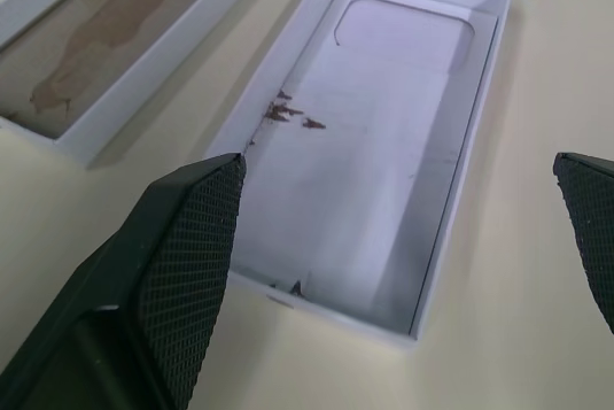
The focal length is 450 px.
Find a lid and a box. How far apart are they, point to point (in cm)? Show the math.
Lid: pixel (367, 139), depth ≈ 20.1 cm
Box: pixel (125, 46), depth ≈ 22.7 cm
Offset across the image ≈ 13.1 cm
Depth offset = 22.7 − 20.1 = 2.6 cm
Straight-line distance = √(offset across the image² + depth offset²) = √(13.1² + 2.6²) = 13.4 cm
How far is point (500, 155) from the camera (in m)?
0.184
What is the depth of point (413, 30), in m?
0.237
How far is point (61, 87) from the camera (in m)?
0.213
